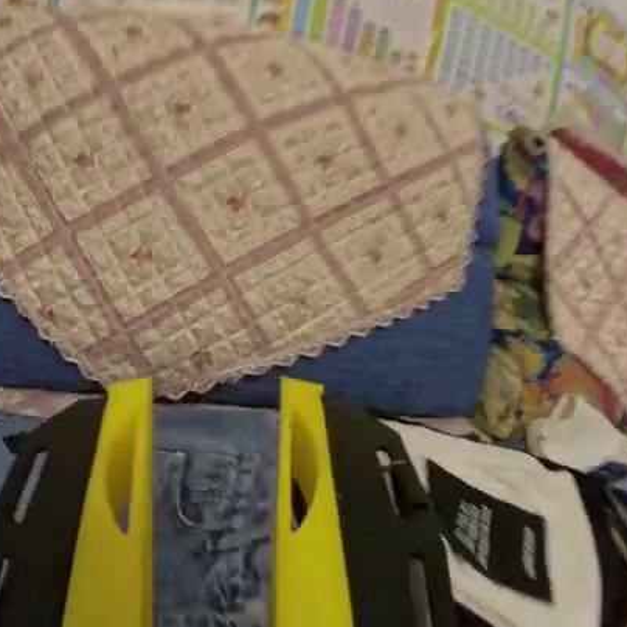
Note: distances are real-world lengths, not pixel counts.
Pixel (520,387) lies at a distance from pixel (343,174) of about 0.719 m.
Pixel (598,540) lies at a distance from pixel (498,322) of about 0.747 m.
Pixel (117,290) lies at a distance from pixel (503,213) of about 1.061 m.
